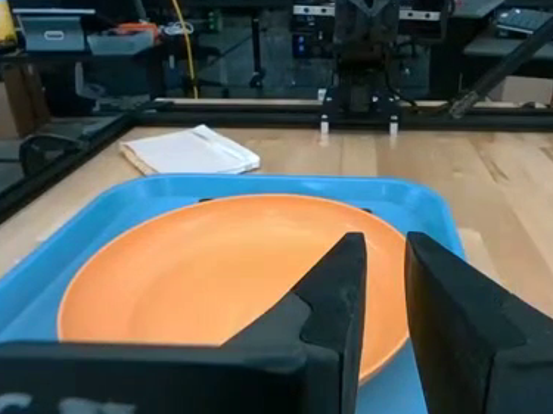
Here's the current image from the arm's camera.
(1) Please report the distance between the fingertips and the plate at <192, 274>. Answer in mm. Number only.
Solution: 321
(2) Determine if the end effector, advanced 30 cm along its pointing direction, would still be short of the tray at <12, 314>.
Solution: Nope
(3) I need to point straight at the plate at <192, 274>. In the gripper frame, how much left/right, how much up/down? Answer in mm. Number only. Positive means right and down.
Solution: [-132, 160]
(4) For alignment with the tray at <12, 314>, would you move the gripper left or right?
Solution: left
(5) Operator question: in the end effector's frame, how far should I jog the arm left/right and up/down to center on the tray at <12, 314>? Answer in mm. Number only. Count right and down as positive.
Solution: [-251, 162]
